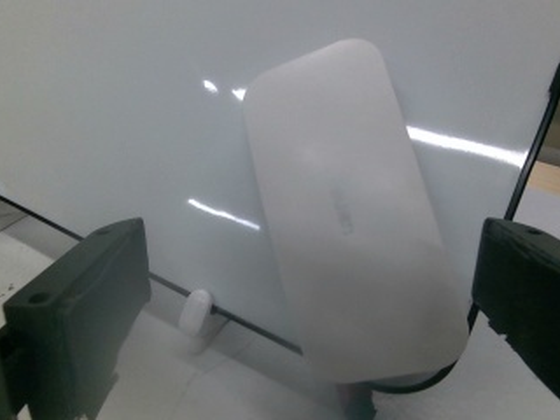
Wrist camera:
1. What's the distance between point (280, 116) and point (128, 55)? Answer in centimetres. Tell me briefly.
approx 10.5 centimetres
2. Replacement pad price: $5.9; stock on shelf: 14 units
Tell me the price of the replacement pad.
The replacement pad costs $5.9.
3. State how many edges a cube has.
A cube has 12 edges.
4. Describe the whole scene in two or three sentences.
A pale, rounded rectangular object lies at a slant on a glossy white surface with dark edging. Bright streaks of light reflect off the surface, and a small white rounded item sits at its lower edge. Black gripper jaws show on the left and right sides.
5. Measure the point near (354, 210) to point (62, 114), straight line. Answer in centimetres. Answer in a sentence.
That's roughly 18.2 centimetres.
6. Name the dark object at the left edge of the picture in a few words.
A black gripper jaw
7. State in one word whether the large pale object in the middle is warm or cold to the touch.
Unknown
